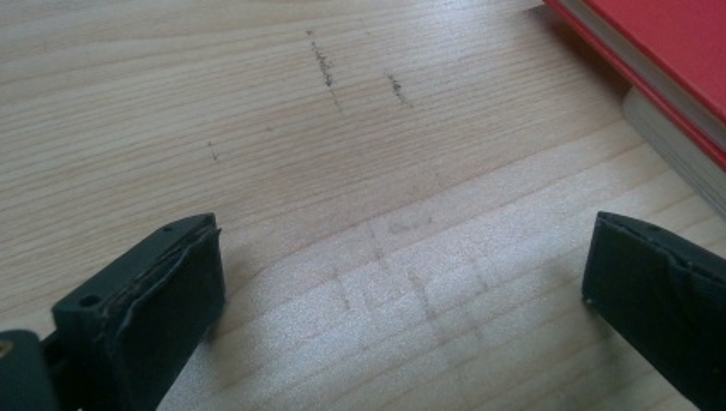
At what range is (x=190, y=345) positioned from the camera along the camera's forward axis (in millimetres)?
73

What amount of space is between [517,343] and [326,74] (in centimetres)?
10.3

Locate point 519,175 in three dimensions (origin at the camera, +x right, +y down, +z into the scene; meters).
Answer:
(0.047, -0.009, 0.112)

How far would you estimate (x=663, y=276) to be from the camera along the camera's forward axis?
6.6 centimetres

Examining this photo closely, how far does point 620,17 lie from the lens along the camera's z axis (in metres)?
0.111

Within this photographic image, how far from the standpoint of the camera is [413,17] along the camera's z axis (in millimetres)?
143

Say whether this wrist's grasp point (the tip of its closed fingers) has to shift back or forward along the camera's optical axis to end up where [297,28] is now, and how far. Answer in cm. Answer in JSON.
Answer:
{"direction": "forward", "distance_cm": 2.8}

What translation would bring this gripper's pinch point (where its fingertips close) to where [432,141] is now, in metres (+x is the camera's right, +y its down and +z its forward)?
(0.012, -0.028, 0.005)

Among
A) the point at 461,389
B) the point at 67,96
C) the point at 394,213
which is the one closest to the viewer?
the point at 461,389

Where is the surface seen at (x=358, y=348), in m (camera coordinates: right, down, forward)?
(-0.001, 0.035, 0.091)

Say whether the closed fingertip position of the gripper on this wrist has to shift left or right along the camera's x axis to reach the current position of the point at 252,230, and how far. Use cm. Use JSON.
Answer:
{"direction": "left", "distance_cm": 4.1}

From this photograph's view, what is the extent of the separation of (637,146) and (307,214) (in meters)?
0.105

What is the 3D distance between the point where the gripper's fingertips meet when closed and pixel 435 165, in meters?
0.024

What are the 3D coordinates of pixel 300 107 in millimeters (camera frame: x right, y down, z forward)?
(-21, -33, 125)

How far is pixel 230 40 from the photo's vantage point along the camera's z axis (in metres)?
0.139

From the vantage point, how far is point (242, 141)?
0.119 m

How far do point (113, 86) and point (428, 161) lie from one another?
113 millimetres

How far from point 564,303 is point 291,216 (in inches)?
3.02

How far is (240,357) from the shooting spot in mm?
91

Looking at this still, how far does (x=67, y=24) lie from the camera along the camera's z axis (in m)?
0.144

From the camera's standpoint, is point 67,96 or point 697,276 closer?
point 697,276

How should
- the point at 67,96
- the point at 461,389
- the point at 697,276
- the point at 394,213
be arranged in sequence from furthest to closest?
the point at 67,96 → the point at 394,213 → the point at 461,389 → the point at 697,276

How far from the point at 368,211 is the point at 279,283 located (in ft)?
0.104

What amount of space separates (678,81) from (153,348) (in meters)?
0.141

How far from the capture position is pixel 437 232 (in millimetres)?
105

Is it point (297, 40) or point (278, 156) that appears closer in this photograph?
point (278, 156)

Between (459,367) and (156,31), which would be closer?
(459,367)
